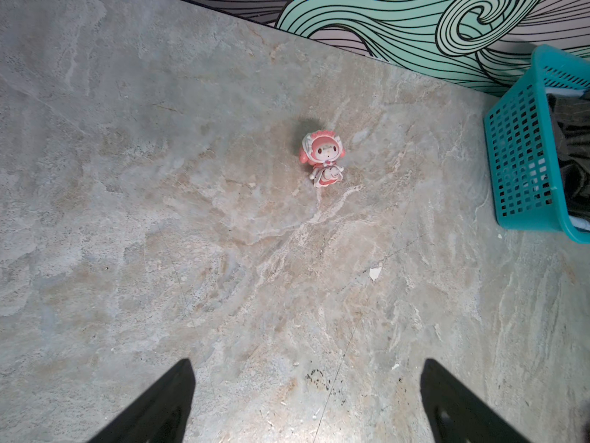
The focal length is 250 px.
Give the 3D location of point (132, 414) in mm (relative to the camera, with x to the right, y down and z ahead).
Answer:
(-43, 48, 67)

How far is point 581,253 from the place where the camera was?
443mm

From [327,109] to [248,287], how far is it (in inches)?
9.70

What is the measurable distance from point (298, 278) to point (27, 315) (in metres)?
0.248

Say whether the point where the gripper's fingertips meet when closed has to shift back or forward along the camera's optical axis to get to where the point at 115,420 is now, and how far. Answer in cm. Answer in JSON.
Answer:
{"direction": "back", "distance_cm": 2.7}

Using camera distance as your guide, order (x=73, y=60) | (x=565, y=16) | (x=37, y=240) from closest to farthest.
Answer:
(x=37, y=240) → (x=73, y=60) → (x=565, y=16)

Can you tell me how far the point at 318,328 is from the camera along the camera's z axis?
0.949 ft

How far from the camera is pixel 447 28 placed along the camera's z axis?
14.36 inches

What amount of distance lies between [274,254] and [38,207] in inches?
8.92

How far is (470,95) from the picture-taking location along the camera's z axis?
1.426 ft

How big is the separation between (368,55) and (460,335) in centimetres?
42.5

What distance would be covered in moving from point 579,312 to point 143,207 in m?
0.700

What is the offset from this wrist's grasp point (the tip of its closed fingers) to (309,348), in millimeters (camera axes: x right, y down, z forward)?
(13, 84, 190)

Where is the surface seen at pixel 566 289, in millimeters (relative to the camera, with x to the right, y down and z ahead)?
(485, 113, 414)

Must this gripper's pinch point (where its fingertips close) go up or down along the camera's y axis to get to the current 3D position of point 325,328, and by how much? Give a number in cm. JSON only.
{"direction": "down", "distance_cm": 6.6}

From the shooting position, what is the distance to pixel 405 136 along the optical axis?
0.378 meters

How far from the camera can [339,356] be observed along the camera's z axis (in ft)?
0.950

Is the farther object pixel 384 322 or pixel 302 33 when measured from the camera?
pixel 302 33

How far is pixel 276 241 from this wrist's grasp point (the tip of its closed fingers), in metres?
0.206

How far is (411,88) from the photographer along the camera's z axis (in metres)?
0.398

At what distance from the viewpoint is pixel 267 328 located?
27.5 centimetres

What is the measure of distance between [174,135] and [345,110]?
22.6 cm

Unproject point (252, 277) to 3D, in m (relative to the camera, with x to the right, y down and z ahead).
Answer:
(-0.047, 0.059, 0.281)

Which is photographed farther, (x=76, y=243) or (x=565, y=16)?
(x=565, y=16)

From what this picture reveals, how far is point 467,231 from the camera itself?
14.87 inches

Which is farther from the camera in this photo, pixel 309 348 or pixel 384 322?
pixel 384 322

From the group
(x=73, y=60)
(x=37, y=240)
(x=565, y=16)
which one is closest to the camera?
(x=37, y=240)
